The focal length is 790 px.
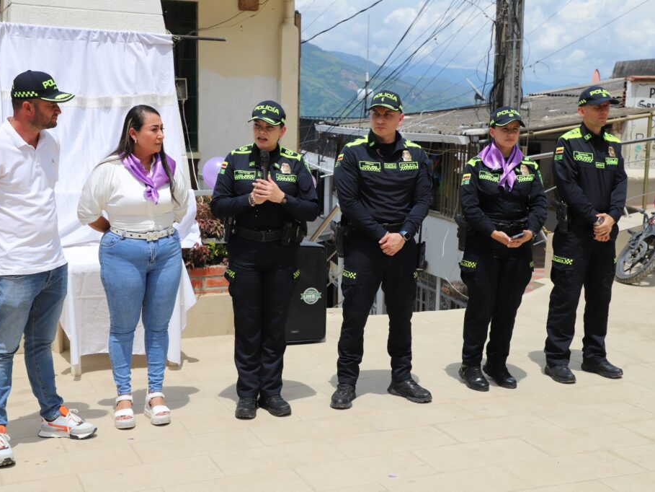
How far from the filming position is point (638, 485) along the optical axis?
3978 millimetres

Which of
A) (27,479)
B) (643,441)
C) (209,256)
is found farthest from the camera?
(209,256)

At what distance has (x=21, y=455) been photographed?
164 inches

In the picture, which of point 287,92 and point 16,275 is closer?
point 16,275

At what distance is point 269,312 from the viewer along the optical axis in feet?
15.9

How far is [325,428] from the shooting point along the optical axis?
4.69 m

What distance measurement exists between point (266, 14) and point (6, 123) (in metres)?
6.24

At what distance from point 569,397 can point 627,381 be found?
648 mm

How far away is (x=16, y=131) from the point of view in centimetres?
400

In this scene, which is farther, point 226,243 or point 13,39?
point 13,39

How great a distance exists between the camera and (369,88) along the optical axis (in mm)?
23732

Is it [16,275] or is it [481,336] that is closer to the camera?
[16,275]

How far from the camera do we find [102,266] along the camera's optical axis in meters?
4.57

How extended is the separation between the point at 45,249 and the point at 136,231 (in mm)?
575

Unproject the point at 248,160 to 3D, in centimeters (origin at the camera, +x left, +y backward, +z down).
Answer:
(47, -479, -52)

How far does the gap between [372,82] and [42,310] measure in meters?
19.0

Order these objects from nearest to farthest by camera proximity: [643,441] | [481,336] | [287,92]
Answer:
1. [643,441]
2. [481,336]
3. [287,92]

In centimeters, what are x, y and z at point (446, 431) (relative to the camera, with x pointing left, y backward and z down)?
(-70, -466, 109)

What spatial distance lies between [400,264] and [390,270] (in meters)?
0.08

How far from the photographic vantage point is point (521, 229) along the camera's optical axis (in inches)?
209

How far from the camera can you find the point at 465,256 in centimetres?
545

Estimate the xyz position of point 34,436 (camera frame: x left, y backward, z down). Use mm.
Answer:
(1647, -4437, 1073)

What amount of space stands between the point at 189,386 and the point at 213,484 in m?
1.66
